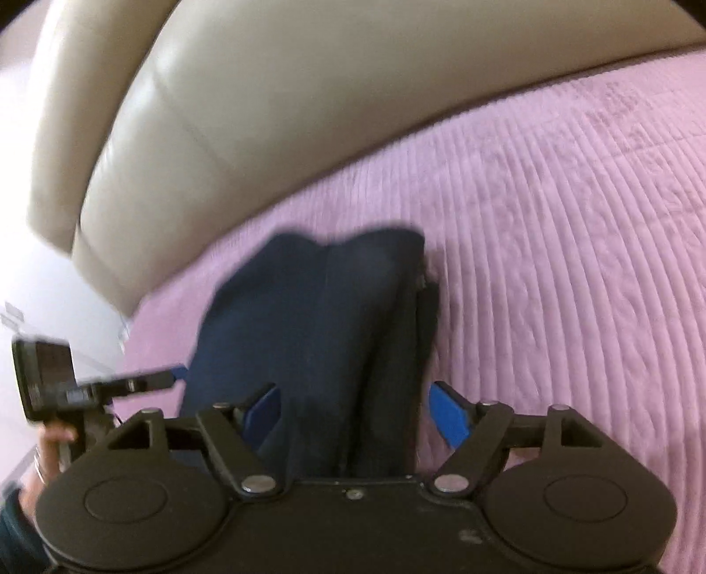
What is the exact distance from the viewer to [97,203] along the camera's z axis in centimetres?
51.8

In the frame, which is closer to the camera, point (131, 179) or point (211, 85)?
point (211, 85)

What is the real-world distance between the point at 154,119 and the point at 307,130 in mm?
251

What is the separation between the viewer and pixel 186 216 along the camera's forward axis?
507 millimetres

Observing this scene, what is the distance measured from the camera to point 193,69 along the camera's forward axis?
28.9 centimetres

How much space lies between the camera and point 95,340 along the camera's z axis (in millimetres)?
1261

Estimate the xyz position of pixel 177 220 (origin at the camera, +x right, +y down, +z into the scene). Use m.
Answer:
(-0.335, -0.163, 0.517)

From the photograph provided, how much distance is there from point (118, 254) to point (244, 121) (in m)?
0.55

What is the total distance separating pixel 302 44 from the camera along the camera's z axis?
25.8 centimetres

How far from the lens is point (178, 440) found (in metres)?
0.08

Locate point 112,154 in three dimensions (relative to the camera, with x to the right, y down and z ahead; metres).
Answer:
(-0.451, -0.281, 0.417)

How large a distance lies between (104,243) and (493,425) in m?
0.88

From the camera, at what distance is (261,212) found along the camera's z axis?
48.7 centimetres

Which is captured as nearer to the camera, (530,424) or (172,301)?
(530,424)

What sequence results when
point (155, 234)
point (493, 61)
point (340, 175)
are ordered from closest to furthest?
1. point (493, 61)
2. point (340, 175)
3. point (155, 234)

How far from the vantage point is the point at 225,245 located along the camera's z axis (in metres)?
0.51

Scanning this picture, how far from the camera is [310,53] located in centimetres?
26.7

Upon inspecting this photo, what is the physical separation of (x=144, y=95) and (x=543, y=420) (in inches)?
22.60

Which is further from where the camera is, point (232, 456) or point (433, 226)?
point (433, 226)

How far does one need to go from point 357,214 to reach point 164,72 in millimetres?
346

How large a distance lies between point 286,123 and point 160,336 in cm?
47.5

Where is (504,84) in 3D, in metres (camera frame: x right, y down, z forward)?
(0.150, -0.234, 0.257)

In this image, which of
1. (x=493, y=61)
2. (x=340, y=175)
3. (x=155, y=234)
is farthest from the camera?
(x=155, y=234)
